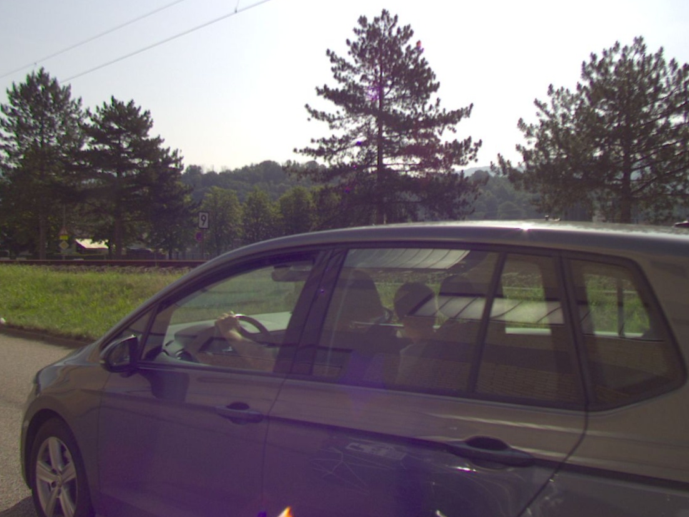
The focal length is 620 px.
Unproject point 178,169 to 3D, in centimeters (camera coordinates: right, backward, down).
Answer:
(-1200, -4460, -624)

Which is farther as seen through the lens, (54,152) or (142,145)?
(54,152)

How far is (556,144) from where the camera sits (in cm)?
2086

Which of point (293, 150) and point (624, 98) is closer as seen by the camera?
point (624, 98)

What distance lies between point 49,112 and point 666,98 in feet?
153

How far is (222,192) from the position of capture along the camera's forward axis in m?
79.1

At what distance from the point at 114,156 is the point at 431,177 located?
2564 centimetres

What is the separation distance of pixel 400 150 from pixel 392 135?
0.88 m

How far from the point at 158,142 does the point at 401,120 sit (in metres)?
22.2

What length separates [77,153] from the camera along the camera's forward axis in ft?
146

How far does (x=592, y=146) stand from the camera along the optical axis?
1955 centimetres

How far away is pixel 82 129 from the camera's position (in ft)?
147

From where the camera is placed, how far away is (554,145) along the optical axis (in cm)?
2329

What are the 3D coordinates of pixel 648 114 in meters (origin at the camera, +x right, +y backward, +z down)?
(9.64, -19.89, -4.44)

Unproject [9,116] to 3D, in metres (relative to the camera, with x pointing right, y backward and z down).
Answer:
(-28.25, -51.45, -11.63)

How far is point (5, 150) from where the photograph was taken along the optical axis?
177ft

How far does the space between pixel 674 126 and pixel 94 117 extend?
125 ft

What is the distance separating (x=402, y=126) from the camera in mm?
27029

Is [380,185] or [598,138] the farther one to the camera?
[380,185]

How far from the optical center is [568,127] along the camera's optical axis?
2178 cm

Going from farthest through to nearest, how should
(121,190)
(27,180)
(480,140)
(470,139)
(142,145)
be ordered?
(27,180)
(142,145)
(121,190)
(470,139)
(480,140)

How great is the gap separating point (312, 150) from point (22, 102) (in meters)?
34.2

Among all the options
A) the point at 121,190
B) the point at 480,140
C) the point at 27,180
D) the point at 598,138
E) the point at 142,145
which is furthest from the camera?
the point at 27,180
